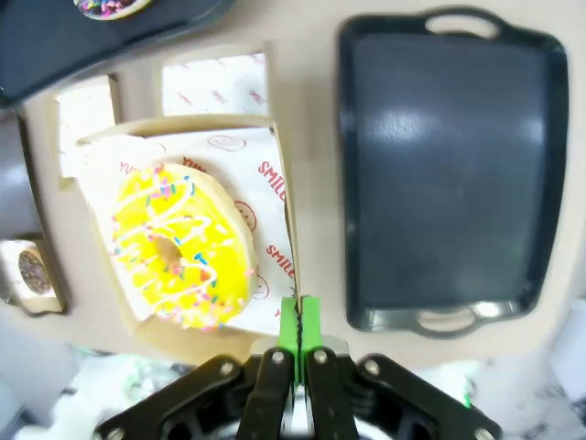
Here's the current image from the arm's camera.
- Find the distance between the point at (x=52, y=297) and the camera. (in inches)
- 18.7in
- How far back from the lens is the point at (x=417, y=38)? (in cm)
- 30.3cm
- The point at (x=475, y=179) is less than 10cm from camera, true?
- no
